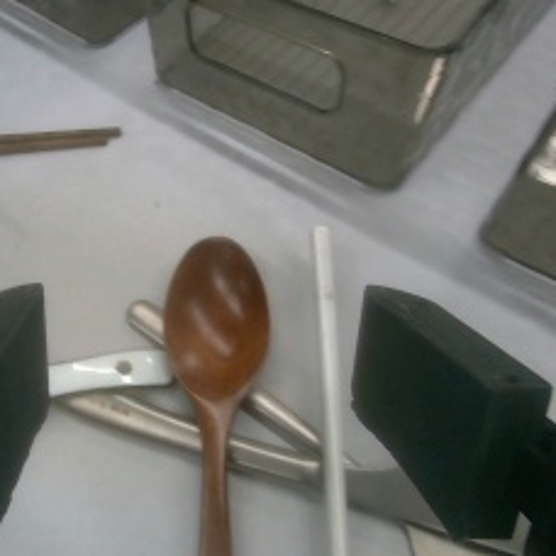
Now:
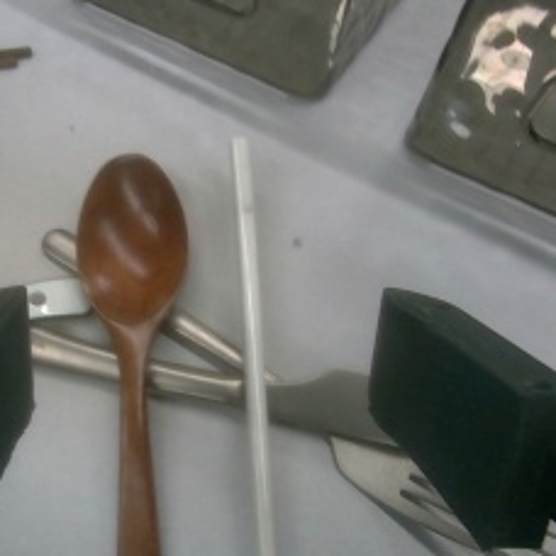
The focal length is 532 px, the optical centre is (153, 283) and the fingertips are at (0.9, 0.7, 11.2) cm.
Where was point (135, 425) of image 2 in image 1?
[215, 498]
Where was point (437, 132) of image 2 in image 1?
[513, 229]
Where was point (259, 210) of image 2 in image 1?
[339, 297]
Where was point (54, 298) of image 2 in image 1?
[139, 368]
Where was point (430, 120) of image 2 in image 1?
[506, 217]
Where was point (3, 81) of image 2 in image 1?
[93, 158]
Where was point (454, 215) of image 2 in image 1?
[531, 311]
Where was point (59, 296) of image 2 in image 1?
[144, 366]
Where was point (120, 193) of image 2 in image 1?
[206, 273]
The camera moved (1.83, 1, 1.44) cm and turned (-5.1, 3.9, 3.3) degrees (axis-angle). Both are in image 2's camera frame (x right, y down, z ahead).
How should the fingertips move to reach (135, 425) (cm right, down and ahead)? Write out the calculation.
Same point in image 1: (215, 498)
Lens distortion: small
Without the rotation = (215, 498) rotated by (5.1, -3.9, -3.3) degrees = (188, 441)
Disparity in x = 188 - 135 = 53 px
Pixels from centre = 188 - 153 = 35 px
Depth = (focal length * move right - pixels from centre * move ahead) / disparity = (532 * 1.83 - 35 * 1.44) / 53 = (973.56 - 50.4) / 53 = 923.16 / 53 = 17.4 cm
Right of the camera = (x - centre x) * depth / focal length = (135 - 153) * 17.4 / 532 = -0.6 cm
Down from the camera = (y - centre y) * depth / focal length = (425 - 283) * 17.4 / 532 = 4.6 cm
Offset = (right, down, depth) - fingertips = (-0.6, 4.6, 17.4) - (0.9, 0.7, 11.2) = (-1.5, 3.9, 6.2) cm
Would closing now pinch that exact spot? no
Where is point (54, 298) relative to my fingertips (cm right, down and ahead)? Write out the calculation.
Same point in image 1: (139, 368)
Lens distortion: small
Without the rotation = (139, 368) rotated by (5.1, -3.9, -3.3) degrees = (107, 322)
Disparity in x = 107 - 54 = 53 px
Pixels from centre = 107 - 153 = -46 px
Depth = (focal length * move right - pixels from centre * move ahead) / disparity = (532 * 1.83 - (-46) * 1.44) / 53 = (973.56 - (-66.24)) / 53 = 1039.8 / 53 = 19.6 cm
Right of the camera = (x - centre x) * depth / focal length = (54 - 153) * 19.6 / 532 = -3.6 cm
Down from the camera = (y - centre y) * depth / focal length = (298 - 283) * 19.6 / 532 = 0.6 cm
Offset = (right, down, depth) - fingertips = (-3.6, 0.6, 19.6) - (0.9, 0.7, 11.2) = (-4.5, -0.1, 8.4) cm
Would closing now pinch that exact spot? no
